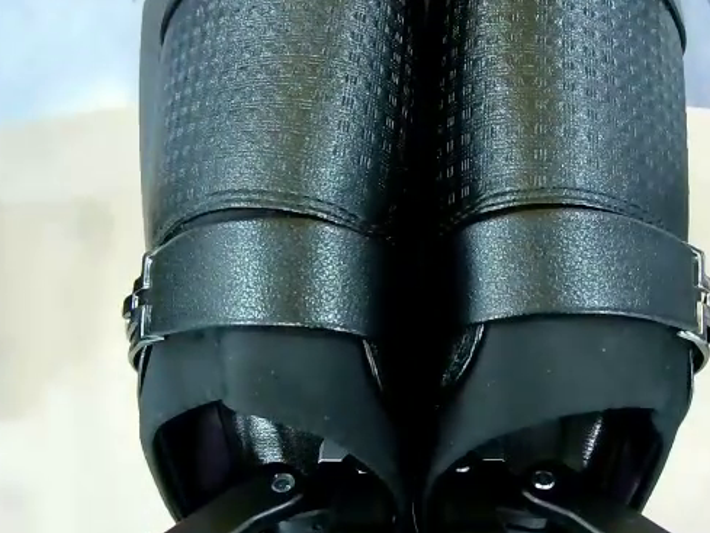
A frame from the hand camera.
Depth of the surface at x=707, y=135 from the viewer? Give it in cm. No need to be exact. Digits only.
28
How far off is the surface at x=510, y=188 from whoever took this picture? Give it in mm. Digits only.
93
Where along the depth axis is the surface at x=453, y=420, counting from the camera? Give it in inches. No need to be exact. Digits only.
4
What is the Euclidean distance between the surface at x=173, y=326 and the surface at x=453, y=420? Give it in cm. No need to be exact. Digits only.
6
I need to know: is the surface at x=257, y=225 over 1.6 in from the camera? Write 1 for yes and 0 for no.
1
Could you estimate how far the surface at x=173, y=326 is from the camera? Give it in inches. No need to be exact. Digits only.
4
